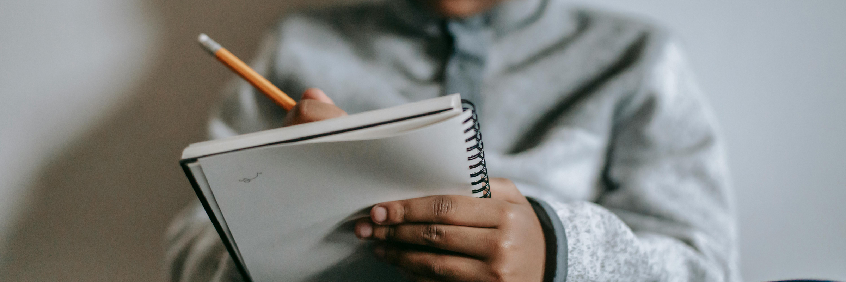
### Q: distance between the metal spiral coil at pixel column 476, row 154 and the pencil at pixel column 246, row 72, in centimeters?
~15 centimetres

### Which has more distance from the camera: the pencil at pixel column 246, row 72 or the metal spiral coil at pixel column 476, row 154?
the pencil

